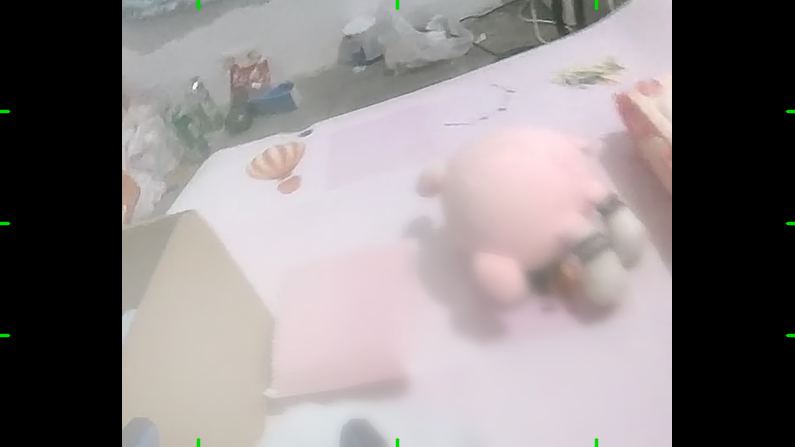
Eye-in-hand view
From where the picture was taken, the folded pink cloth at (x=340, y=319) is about 38.3 cm away.
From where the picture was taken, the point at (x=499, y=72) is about 59.3 cm away.
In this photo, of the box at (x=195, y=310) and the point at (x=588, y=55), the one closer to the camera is the box at (x=195, y=310).
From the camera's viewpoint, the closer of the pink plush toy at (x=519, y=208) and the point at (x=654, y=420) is the point at (x=654, y=420).
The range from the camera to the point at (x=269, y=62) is 185.9 cm.
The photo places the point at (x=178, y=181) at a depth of 165.3 cm.
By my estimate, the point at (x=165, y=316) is 29.1 cm from the camera.
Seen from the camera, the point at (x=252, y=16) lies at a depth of 176.6 cm.
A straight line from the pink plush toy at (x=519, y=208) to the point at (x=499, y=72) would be 28.0 cm long.
